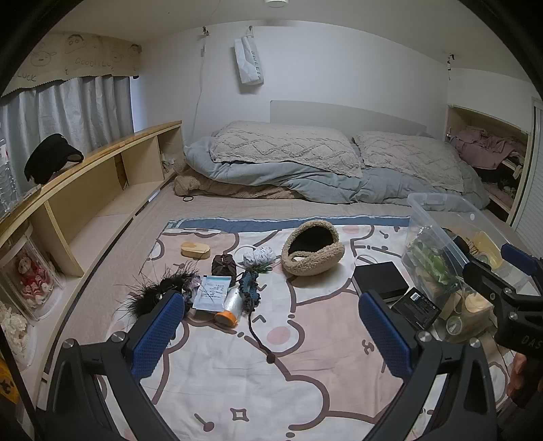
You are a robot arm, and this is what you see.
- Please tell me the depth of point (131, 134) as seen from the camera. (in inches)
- 34.3 inches
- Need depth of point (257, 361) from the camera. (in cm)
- 31.8 centimeters
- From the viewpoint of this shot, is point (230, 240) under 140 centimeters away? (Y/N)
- Y
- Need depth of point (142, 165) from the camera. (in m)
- 0.904 meters
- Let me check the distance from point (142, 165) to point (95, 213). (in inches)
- 13.9 inches
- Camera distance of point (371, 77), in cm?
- 89.8 centimeters
